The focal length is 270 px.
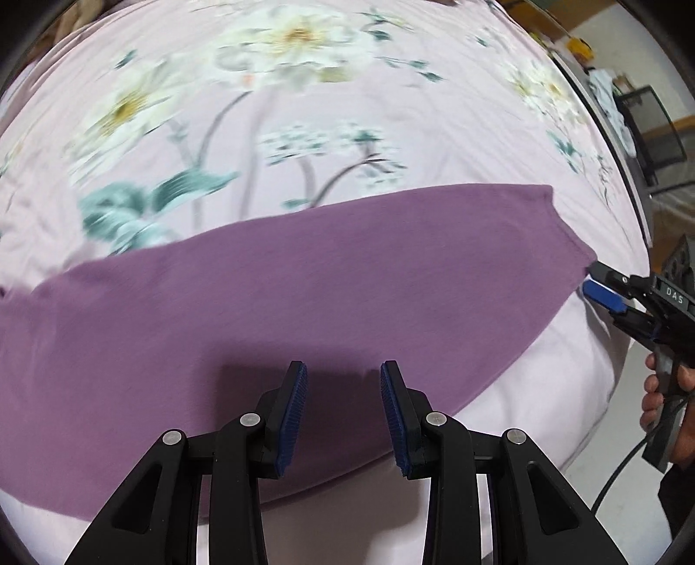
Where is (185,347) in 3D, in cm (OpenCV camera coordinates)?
(-8.6, 2.6, 12.4)

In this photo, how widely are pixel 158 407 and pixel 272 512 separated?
0.082 metres

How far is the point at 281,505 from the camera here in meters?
0.106

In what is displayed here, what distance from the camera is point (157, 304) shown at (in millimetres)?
129

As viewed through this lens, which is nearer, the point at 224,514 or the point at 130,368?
the point at 224,514

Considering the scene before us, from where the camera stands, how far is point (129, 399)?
0.350ft

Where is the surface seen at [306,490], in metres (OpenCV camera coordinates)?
(-0.020, 0.097, 0.109)

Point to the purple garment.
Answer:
[304, 278]

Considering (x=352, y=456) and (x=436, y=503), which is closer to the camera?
(x=436, y=503)

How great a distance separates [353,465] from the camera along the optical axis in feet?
0.378

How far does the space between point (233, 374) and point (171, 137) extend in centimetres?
24.1

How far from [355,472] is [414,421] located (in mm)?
67

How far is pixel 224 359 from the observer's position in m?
0.126

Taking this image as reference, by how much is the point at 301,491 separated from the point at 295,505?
0.43 inches

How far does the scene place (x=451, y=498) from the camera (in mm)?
45

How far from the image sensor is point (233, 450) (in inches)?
2.39

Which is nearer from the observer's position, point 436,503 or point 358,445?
point 436,503

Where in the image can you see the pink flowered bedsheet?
(347, 130)

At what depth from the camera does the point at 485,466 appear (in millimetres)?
62
